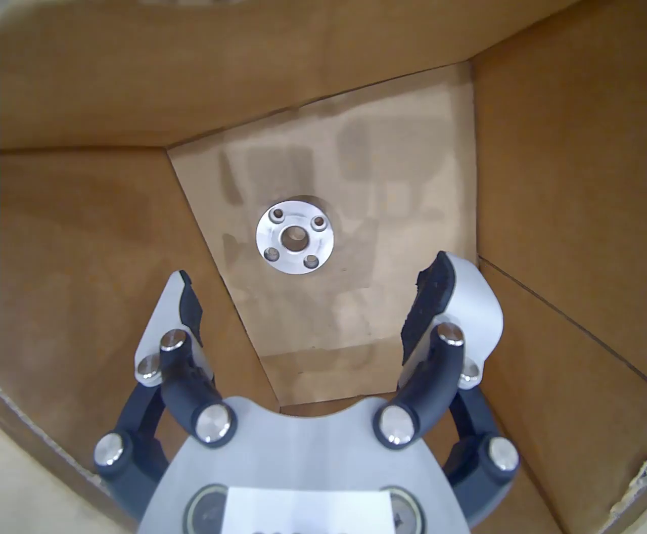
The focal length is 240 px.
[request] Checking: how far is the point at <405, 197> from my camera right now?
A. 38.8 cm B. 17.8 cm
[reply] B.
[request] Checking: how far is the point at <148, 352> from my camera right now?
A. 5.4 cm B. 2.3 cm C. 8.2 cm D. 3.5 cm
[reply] C.
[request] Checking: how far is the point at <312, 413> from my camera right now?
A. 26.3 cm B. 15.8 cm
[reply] A.
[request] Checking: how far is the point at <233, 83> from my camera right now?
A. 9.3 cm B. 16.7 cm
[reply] A.
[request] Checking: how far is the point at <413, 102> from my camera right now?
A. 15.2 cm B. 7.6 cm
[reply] A.
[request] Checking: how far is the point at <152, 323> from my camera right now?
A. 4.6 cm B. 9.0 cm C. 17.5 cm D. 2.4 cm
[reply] B.
